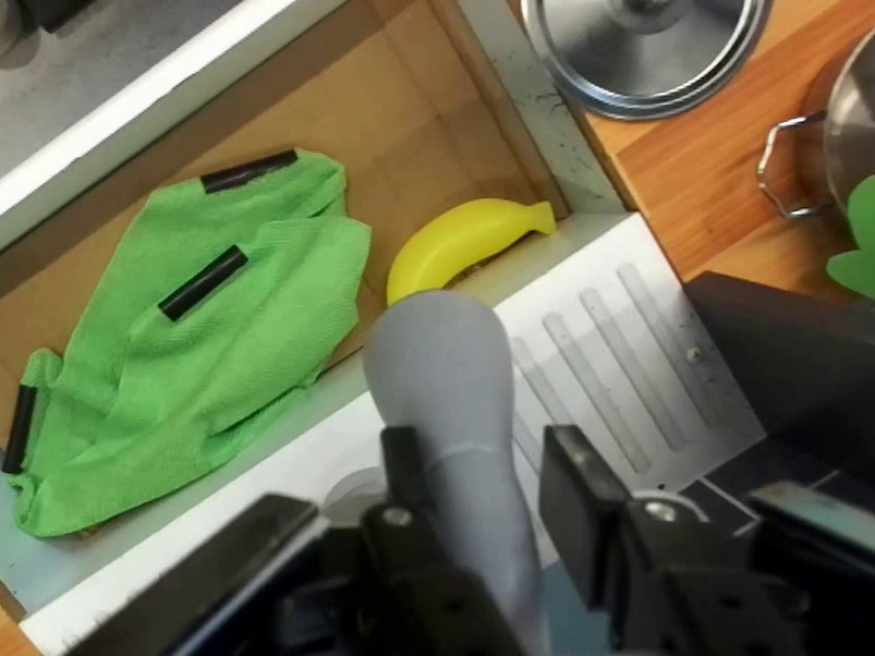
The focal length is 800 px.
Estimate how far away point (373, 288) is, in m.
0.438
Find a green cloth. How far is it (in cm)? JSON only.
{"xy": [228, 337], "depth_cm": 41.4}
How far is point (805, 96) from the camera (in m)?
0.322
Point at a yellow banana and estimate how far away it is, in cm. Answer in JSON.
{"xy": [463, 244], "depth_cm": 41.3}
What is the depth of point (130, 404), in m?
0.430
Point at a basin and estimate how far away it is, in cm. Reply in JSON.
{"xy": [45, 175], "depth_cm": 34.0}
